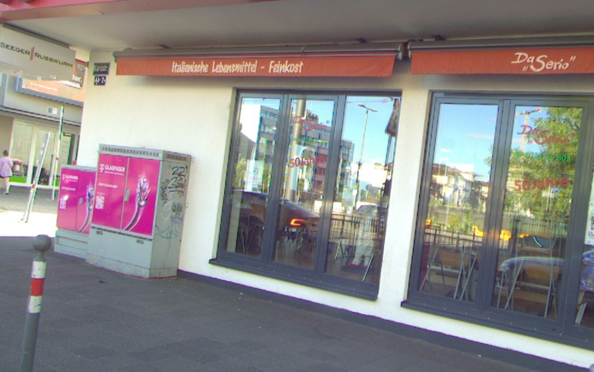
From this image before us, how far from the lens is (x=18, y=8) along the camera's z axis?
833 centimetres

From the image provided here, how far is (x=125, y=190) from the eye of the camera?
853 centimetres

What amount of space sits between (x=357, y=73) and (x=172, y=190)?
328 centimetres

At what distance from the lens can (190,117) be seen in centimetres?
865

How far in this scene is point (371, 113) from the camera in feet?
49.2

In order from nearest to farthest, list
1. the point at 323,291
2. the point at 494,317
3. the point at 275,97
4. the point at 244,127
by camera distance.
the point at 494,317 < the point at 323,291 < the point at 275,97 < the point at 244,127

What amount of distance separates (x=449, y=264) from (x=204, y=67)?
13.5 ft

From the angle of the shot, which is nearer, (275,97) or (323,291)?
(323,291)

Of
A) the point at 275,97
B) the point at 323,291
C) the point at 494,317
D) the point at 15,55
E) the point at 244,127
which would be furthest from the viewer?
the point at 15,55

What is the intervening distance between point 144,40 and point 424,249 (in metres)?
5.13

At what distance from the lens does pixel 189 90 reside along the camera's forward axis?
342 inches

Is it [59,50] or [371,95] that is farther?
[59,50]

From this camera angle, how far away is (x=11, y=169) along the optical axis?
2454 cm

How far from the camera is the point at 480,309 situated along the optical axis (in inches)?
229

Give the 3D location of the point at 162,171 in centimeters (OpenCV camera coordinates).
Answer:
(-181, -18, 815)

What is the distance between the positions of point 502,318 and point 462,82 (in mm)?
2492

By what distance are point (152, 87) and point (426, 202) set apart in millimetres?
4928

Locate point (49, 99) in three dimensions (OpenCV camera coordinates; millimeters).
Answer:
(-10962, -3707, 27493)

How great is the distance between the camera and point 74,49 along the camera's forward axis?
33.9 ft

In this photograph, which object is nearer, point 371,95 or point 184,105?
point 371,95

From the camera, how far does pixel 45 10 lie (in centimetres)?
805

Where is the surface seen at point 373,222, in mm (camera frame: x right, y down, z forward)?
(1056, 485, 7703)

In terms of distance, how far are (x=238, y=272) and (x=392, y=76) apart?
331 centimetres
